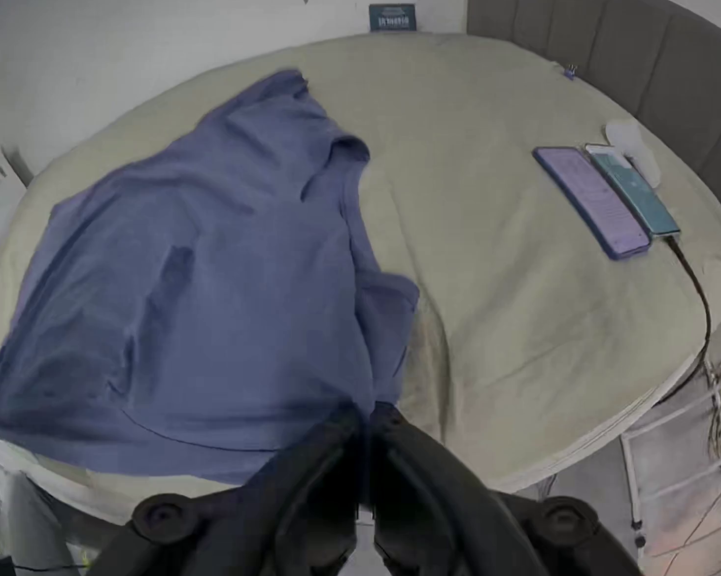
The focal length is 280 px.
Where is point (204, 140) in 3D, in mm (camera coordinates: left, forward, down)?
(206, 298, -193)

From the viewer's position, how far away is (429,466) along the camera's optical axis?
0.062m

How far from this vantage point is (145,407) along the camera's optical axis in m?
0.154

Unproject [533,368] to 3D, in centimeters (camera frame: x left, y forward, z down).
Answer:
(-11.5, 15.9, 5.4)

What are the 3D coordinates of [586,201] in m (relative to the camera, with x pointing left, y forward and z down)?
(-0.236, 0.221, -0.091)

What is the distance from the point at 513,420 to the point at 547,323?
74 millimetres

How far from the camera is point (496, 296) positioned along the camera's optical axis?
0.186 m

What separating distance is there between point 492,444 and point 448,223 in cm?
17.0

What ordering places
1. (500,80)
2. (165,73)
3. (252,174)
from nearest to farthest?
(252,174) < (500,80) < (165,73)

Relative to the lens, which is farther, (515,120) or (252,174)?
(515,120)

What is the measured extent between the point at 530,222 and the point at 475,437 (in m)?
0.185

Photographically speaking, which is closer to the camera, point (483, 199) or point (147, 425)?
point (147, 425)

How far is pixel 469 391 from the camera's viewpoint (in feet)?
0.517

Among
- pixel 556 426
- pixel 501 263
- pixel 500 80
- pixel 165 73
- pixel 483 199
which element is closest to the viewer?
pixel 556 426

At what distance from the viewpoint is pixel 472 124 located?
29.4cm

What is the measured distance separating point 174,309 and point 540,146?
1.385ft

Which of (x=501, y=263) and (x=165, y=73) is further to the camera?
(x=165, y=73)

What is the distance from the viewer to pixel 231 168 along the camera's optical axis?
0.879ft

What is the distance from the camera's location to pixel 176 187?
0.268 metres

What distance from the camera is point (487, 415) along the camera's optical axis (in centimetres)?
14.9

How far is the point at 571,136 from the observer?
276mm

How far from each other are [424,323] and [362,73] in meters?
0.487

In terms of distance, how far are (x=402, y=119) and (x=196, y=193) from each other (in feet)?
0.849
